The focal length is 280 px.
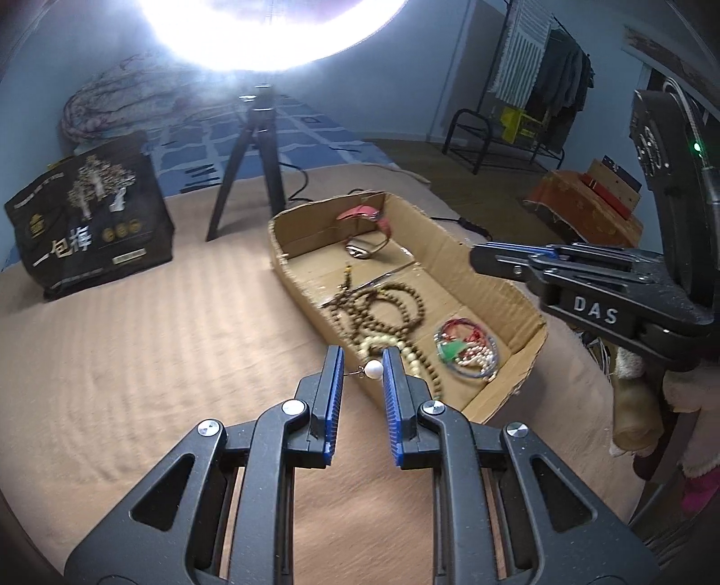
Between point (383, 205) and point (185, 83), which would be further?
point (185, 83)

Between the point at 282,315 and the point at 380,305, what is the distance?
0.336 feet

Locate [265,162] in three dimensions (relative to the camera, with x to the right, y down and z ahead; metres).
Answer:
(-0.101, -0.130, 0.264)

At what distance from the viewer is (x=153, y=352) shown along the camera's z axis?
206 mm

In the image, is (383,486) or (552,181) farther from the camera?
(552,181)

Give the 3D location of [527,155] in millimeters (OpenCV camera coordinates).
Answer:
(1804, -1390, 2384)

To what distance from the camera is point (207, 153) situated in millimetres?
541

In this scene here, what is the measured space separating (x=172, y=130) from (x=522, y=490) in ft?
3.426

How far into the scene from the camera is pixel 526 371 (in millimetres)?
187

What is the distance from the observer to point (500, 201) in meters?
1.411

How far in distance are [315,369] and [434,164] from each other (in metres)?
1.676

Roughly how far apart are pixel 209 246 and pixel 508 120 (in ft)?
7.158

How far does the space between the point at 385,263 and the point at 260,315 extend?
6.25 inches

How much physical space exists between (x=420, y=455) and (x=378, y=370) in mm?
55

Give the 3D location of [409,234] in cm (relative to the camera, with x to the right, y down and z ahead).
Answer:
(6.2, -6.3, 34.6)

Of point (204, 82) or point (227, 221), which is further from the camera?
point (204, 82)

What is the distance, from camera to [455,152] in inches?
69.00

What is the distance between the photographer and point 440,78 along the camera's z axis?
1.557 metres

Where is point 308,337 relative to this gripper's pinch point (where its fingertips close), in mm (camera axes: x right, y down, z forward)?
(-49, 15, 123)

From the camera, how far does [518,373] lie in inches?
7.79

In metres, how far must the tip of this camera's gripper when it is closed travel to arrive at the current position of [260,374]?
0.131

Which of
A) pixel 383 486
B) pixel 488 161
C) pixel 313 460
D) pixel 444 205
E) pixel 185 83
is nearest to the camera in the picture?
pixel 313 460

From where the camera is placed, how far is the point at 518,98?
1.439 meters

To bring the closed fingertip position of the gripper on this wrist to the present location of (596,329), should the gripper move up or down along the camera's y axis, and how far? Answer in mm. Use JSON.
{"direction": "up", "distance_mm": 19}

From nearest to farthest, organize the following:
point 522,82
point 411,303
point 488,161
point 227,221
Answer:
point 411,303
point 227,221
point 522,82
point 488,161

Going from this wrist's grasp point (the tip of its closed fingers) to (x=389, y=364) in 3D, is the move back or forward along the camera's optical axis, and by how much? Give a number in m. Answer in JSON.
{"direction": "back", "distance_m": 0.020}

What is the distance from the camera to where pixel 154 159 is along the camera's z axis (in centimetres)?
49.5
